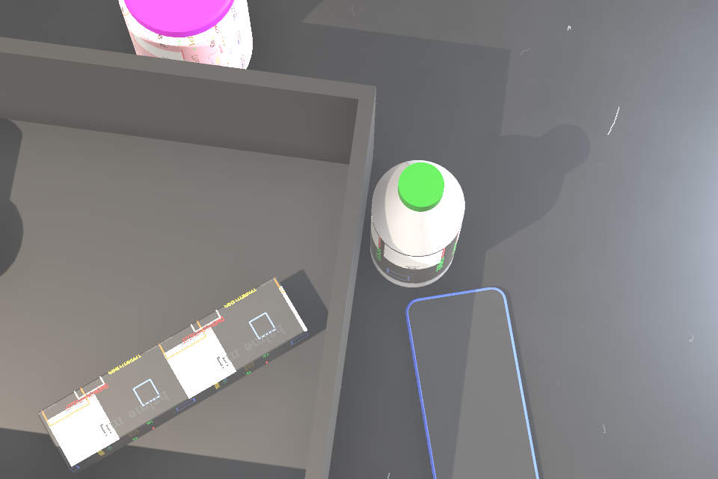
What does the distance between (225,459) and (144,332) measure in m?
0.111

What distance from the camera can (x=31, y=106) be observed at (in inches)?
54.13

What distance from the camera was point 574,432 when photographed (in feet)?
4.494

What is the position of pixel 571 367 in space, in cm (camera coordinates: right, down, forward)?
(15.6, 9.3, 138.1)

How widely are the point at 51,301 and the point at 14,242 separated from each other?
5.3 centimetres

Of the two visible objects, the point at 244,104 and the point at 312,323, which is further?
the point at 312,323

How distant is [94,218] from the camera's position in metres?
1.401

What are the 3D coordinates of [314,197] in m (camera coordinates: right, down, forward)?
(-0.033, -0.031, 1.405)

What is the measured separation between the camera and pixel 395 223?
1259 millimetres

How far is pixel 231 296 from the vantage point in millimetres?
1388

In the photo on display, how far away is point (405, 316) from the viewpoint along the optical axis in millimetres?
1383

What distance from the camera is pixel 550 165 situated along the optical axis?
4.642 ft

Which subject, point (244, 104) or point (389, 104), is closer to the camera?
point (244, 104)

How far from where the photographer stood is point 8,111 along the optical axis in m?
1.397

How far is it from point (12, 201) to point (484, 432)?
389mm

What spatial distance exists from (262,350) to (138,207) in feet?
0.504

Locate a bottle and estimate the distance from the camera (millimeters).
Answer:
(415,222), 1250 millimeters
